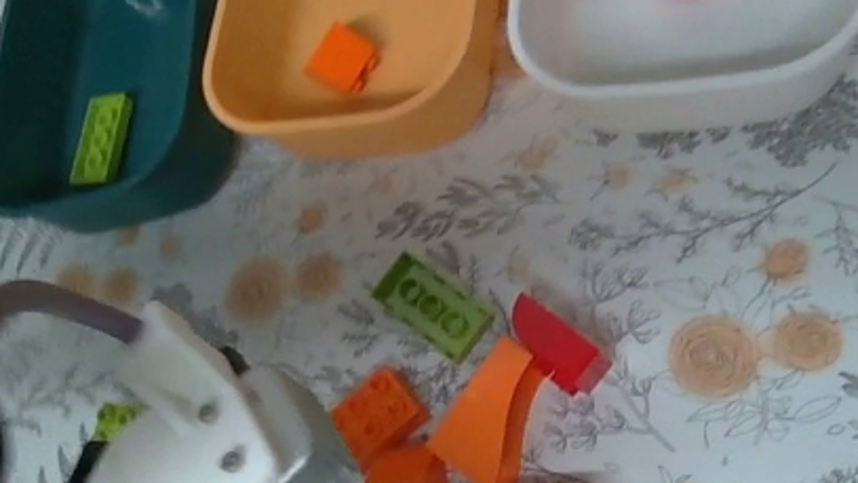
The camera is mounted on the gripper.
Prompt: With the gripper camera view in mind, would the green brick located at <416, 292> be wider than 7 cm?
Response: No.

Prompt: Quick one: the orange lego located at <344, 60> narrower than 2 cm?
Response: No.

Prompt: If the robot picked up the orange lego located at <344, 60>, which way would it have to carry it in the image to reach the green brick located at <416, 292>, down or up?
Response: Down.

